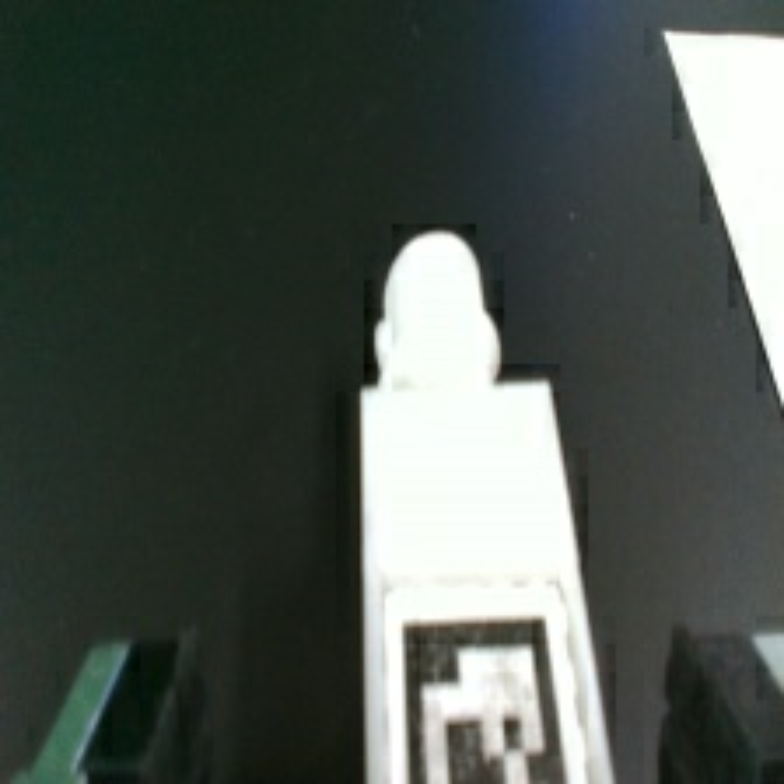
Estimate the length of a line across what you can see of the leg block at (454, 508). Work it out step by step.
Actual size ~ 3.0 cm
Endpoints: (363, 510), (570, 506)
Apparent size = sqrt((570 - 363)**2 + (510 - 506)**2) = 207 px
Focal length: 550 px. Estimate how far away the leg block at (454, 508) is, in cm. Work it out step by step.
Distance from the camera = focal length * actual size / apparent size = 550 * 3.0 / 207 = 8.0 cm
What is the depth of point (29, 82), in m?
0.16
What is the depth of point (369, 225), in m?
0.14
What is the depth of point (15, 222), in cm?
13.8
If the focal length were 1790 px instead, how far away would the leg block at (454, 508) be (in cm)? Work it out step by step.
Distance from the camera = focal length * actual size / apparent size = 1790 * 3.0 / 207 = 25.9 cm
